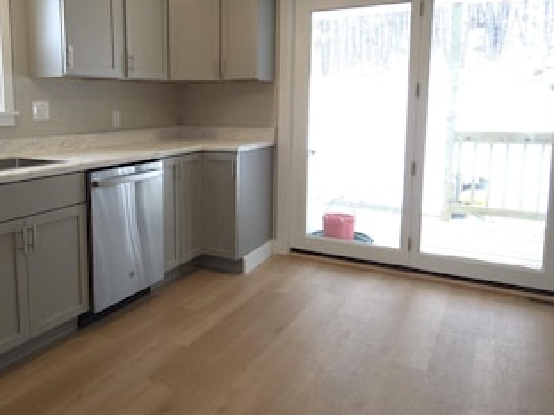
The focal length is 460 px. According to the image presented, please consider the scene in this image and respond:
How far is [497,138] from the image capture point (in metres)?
3.25

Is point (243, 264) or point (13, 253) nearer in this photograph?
point (13, 253)

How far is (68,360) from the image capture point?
2.18 metres

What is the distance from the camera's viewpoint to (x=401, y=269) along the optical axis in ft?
11.9

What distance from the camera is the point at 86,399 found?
192 centimetres

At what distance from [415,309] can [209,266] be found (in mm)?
1437

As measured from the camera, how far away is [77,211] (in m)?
2.25

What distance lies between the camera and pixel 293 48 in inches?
138

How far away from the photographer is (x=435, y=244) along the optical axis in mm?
3552

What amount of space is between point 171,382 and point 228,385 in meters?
0.25

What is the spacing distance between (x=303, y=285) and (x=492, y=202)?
4.59 ft

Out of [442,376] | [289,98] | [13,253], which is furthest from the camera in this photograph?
[289,98]

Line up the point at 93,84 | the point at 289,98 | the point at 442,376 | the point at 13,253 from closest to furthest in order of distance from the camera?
the point at 13,253
the point at 442,376
the point at 93,84
the point at 289,98

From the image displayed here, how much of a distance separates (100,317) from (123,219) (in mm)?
584

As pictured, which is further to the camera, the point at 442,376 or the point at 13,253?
the point at 442,376

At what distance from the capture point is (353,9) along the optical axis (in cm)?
336

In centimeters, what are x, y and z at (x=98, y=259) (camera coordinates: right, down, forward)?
(-98, 27, 240)

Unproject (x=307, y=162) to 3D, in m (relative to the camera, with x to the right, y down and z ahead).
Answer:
(0.21, -0.37, 3.70)

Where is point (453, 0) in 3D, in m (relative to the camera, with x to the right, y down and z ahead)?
(1.13, -1.39, 3.13)

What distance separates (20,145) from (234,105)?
178 centimetres

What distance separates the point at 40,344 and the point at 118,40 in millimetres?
1913

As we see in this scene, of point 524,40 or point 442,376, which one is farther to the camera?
point 524,40

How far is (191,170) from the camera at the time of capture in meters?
3.17
